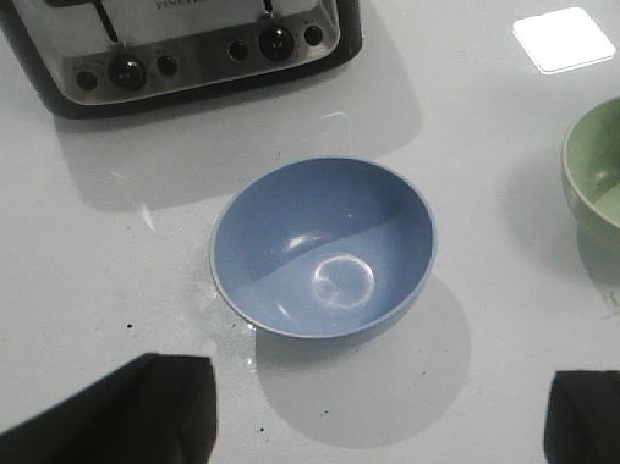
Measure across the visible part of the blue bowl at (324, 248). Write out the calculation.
True span ≈ 13.3 cm
Edge pixels: (210, 248), (434, 248)
Span in the image = 434 - 210 = 224 px
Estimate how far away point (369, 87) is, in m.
0.517
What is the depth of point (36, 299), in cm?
40.5
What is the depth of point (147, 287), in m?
0.408
